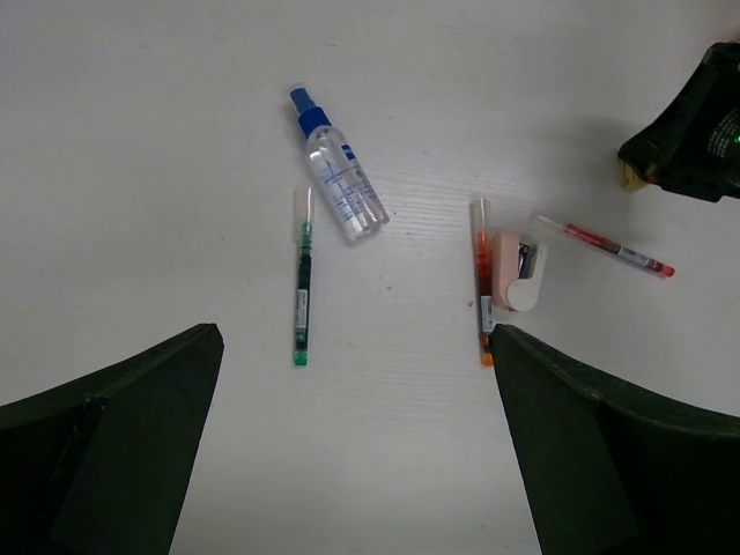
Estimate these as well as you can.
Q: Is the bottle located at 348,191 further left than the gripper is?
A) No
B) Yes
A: B
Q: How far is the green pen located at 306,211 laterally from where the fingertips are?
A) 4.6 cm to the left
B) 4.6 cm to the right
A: A
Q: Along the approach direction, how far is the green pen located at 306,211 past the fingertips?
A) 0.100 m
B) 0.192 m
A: B
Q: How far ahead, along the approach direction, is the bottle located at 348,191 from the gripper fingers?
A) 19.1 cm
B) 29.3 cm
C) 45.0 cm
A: A
